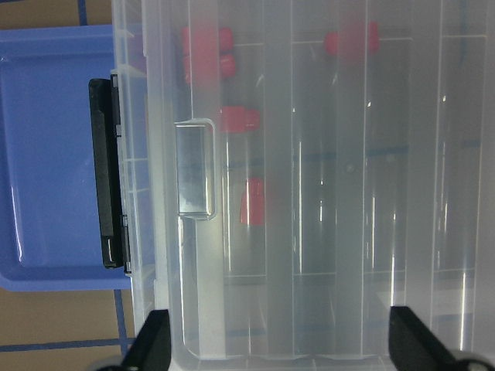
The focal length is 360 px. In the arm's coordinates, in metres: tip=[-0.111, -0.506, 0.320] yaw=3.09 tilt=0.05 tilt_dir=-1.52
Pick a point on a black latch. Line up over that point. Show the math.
Black latch: pixel (107, 173)
Where the gripper would land: (262, 214)
Gap right in the picture ≈ -0.142 m
Gap up in the picture ≈ 0.062 m
Picture right, in the arm's axes = (cos(yaw), sin(yaw)) = (cos(3.09), sin(3.09)) = (-0.999, 0.052)
Picture up, in the arm's axes = (-sin(yaw), cos(yaw)) = (-0.052, -0.999)
Move = gap right × picture right + gap up × picture up = -0.142 × (-0.999, 0.052) + 0.062 × (-0.052, -0.999) = (0.139, -0.069) m
Goal = tip + move = (-0.111, -0.506) + (0.139, -0.069) = (0.028, -0.575) m
Distance to move = √(0.139² + (-0.069)²) = 0.155 m
Lined up before the move (within 0.02 m)? 0.155 ≥ 0.02, so no
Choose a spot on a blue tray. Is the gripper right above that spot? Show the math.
Blue tray: pixel (46, 154)
Where the gripper would land: (262, 214)
Gap right in the picture ≈ -0.286 m
Gap up in the picture ≈ 0.085 m
Picture right, in the arm's axes = (cos(yaw), sin(yaw)) = (cos(3.09), sin(3.09)) = (-0.999, 0.052)
Picture up, in the arm's axes = (-sin(yaw), cos(yaw)) = (-0.052, -0.999)
Move = gap right × picture right + gap up × picture up = -0.286 × (-0.999, 0.052) + 0.085 × (-0.052, -0.999) = (0.281, -0.100) m
Goal = tip + move = (-0.111, -0.506) + (0.281, -0.100) = (0.170, -0.606) m
Distance to move = √(0.281² + (-0.100)²) = 0.298 m
Lined up (within 0.02 m)? 0.298 ≥ 0.02, so no
